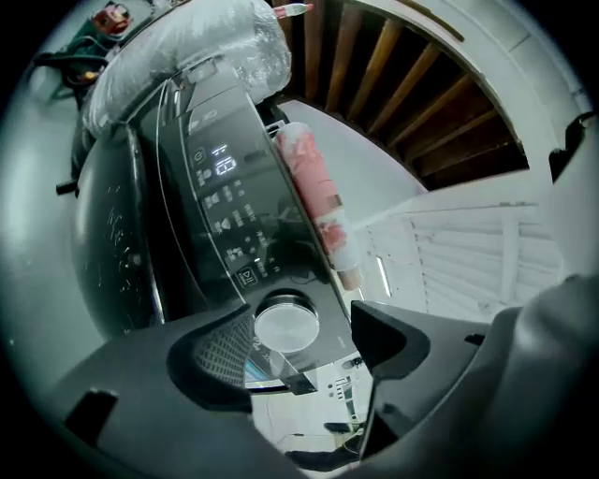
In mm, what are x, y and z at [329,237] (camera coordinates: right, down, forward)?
(32, 0, 155)

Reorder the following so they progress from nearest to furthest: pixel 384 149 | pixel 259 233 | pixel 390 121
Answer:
pixel 259 233, pixel 390 121, pixel 384 149

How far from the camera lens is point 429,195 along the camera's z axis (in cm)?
128.9

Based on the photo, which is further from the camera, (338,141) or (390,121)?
(338,141)

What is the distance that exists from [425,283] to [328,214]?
323.8 centimetres

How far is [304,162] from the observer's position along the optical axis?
0.477ft

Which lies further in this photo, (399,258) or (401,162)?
(399,258)

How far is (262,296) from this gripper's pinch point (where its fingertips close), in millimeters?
54

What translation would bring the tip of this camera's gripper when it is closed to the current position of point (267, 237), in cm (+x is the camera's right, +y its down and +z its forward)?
(-4.0, -5.3, 2.3)

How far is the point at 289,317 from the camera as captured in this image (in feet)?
0.39

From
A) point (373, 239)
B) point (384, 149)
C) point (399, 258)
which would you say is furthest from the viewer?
point (373, 239)

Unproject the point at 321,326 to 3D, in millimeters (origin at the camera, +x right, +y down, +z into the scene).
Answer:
(24, 104, 145)

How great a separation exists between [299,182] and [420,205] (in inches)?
82.32

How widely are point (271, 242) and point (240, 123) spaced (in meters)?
0.13

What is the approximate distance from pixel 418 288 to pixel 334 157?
2.94 meters

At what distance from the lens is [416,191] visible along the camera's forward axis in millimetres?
1463

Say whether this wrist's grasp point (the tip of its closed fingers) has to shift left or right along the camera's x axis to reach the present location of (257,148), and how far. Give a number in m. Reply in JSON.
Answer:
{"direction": "left", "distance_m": 0.052}

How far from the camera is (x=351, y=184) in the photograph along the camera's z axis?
150.2 centimetres

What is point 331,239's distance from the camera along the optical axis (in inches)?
6.10

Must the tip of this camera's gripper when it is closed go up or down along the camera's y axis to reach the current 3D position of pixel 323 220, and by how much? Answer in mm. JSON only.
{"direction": "up", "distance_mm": 72}

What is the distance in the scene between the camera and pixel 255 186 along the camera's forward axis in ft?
0.42

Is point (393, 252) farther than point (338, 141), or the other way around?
point (393, 252)

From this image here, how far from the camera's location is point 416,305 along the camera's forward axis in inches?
97.76

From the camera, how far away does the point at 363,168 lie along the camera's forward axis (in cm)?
145.6

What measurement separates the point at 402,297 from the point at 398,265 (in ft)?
3.22

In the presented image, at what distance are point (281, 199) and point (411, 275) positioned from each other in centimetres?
334.6

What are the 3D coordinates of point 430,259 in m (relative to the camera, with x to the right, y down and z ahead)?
(2.183, 0.384, 1.859)
